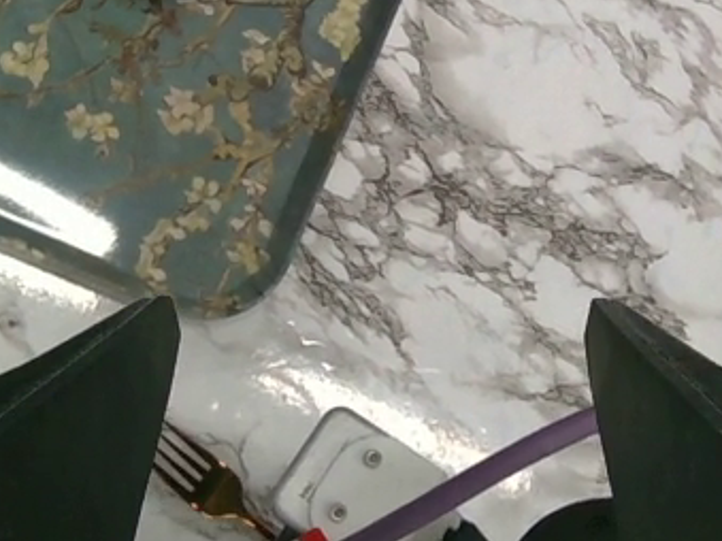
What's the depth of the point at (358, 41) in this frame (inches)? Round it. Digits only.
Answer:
18
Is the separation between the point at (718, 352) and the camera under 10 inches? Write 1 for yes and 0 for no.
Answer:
0
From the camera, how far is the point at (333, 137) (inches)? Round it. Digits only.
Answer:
17
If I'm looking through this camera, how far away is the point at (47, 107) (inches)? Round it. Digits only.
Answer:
15
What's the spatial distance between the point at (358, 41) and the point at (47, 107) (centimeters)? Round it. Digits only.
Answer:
17
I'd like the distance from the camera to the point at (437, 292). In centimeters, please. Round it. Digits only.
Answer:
46
